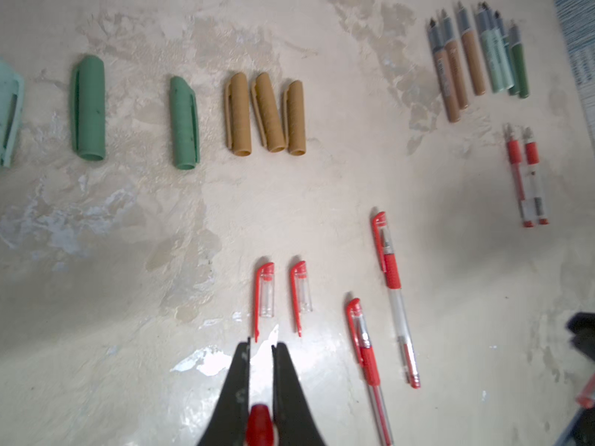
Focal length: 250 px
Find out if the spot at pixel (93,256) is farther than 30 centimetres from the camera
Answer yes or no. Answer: No.
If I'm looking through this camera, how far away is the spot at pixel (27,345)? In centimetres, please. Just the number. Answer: 11.4
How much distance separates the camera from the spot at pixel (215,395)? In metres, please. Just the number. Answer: 0.161
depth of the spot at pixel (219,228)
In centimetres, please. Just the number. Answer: 17.3
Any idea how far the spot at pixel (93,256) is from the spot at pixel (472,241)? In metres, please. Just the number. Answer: 0.379
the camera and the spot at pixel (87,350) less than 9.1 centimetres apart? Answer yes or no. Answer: No.
